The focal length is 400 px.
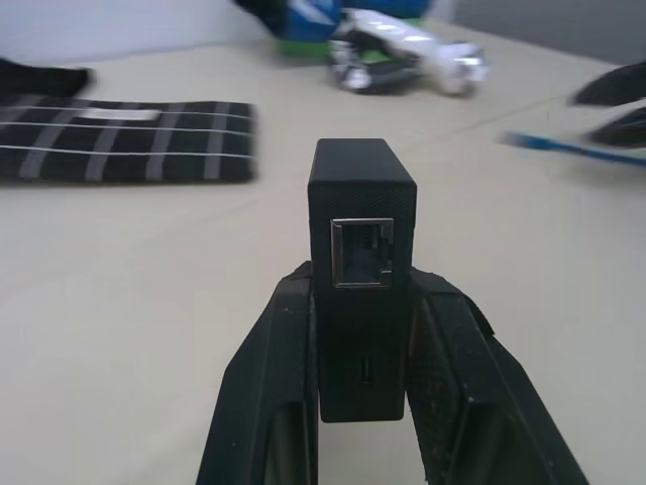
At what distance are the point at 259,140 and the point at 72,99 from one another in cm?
16.9

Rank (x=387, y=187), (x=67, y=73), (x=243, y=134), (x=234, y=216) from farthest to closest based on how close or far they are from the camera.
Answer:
(x=67, y=73) → (x=243, y=134) → (x=234, y=216) → (x=387, y=187)

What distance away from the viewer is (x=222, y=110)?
1.146 ft

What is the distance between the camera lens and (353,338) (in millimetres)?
80

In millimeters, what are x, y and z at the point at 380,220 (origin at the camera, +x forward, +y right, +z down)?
(74, 11, -4)

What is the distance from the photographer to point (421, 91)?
1.570ft

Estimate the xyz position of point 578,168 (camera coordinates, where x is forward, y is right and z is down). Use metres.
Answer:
(0.333, 0.217, -0.064)

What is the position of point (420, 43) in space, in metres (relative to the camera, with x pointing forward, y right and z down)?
(0.430, 0.106, -0.218)

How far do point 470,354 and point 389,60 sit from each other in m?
0.451

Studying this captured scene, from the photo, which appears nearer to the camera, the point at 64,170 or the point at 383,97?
the point at 64,170

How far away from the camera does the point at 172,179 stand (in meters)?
0.277

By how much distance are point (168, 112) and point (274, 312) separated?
0.317m

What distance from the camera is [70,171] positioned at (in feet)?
0.874

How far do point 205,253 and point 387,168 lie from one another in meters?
0.171

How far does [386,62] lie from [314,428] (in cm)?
45.2

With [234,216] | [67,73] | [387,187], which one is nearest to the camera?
[387,187]

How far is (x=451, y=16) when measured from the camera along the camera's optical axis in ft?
2.988

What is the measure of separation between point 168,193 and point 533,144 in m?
0.319

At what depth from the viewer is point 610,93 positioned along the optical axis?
0.292m

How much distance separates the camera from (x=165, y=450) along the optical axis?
0.144 metres

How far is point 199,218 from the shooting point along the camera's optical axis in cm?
25.5

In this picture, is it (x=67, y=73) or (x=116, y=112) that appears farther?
(x=67, y=73)

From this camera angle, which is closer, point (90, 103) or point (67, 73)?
point (90, 103)
